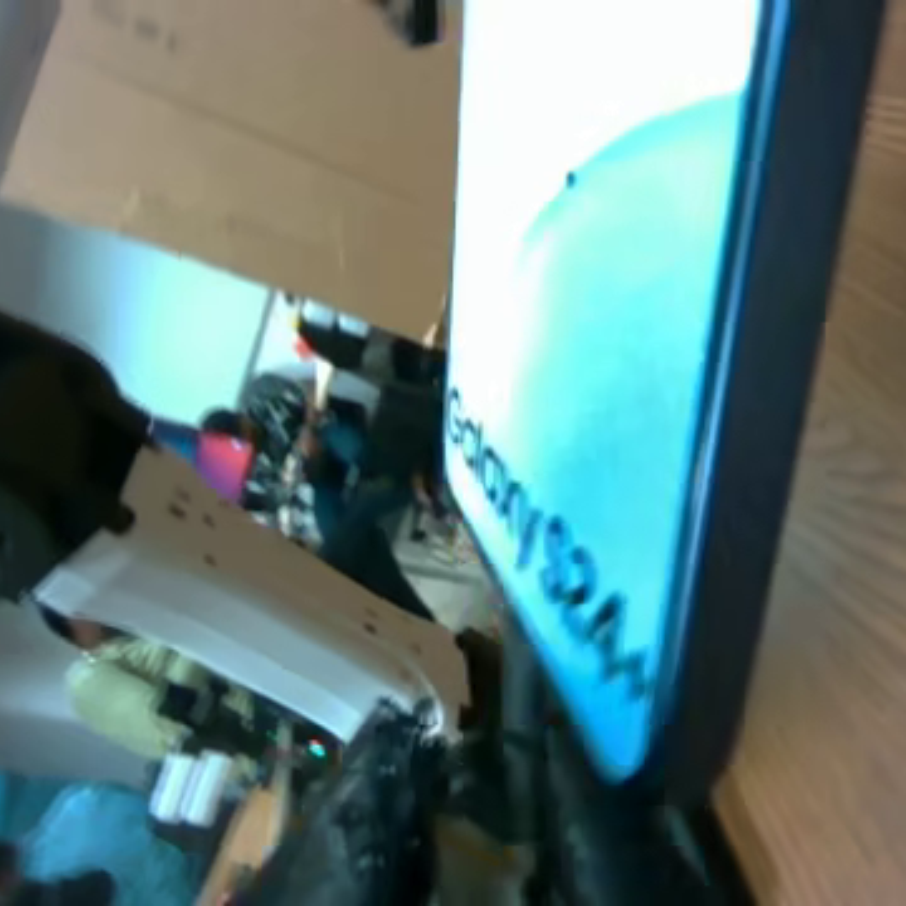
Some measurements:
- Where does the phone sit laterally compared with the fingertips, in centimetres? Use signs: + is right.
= 1.4
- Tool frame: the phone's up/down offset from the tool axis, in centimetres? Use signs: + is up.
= 6.8
